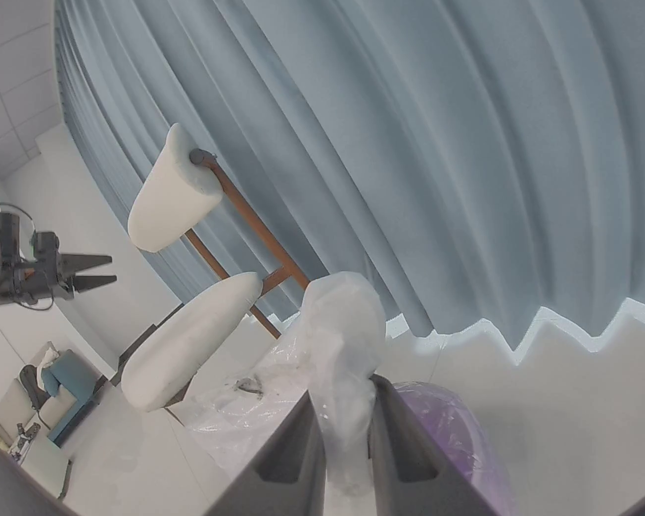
<question>Range to the point at (x=194, y=176)?
[A] 287 mm
[B] 418 mm</question>
<answer>B</answer>
<question>Can you tell how far the point at (x=394, y=329) is from the camera?
[A] 563 mm
[B] 402 mm
[C] 790 mm</question>
<answer>C</answer>
<question>From this vantage point, how far off is the point at (x=161, y=293)?
[A] 1708 mm
[B] 2771 mm
[C] 4497 mm</question>
<answer>B</answer>
